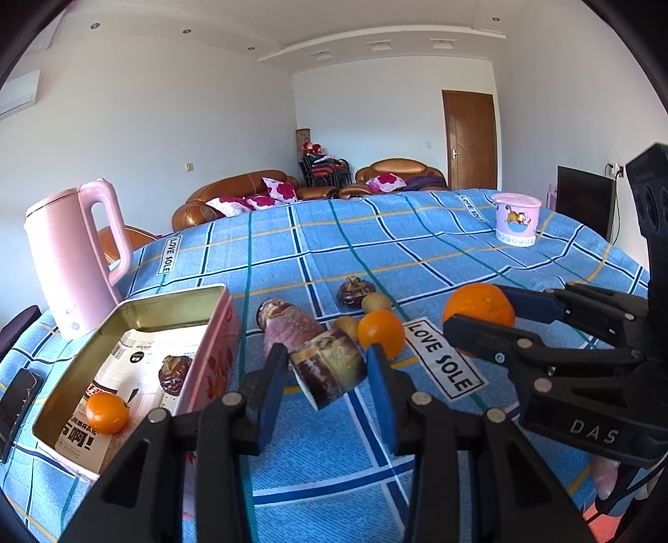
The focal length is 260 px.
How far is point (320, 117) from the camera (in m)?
3.801
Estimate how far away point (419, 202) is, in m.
0.468
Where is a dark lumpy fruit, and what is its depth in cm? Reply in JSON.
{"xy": [175, 368], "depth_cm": 16.3}
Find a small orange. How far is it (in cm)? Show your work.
Location: (381, 327)
Edge pixels: (359, 322), (404, 341)
Apparent size = √((404 − 359)² + (341 − 322)²) = 49 px
Physical size ≈ 3.6 cm
Depth = focal length × physical size ÷ apparent size = 260 × 3.6 ÷ 49 = 19.1 cm
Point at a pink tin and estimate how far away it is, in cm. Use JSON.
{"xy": [518, 211], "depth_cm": 33.3}
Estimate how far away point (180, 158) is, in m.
2.130
